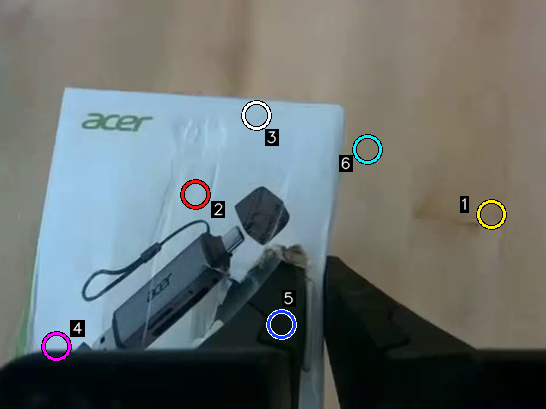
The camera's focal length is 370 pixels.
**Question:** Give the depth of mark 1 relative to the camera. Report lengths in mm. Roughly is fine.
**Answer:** 210

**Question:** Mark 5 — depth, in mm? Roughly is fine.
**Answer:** 65

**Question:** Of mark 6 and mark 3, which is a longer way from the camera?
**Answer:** mark 6

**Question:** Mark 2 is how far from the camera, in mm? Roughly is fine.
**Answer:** 103

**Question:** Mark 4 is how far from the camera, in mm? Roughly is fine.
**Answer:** 103

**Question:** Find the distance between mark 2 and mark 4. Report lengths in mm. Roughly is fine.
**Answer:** 58

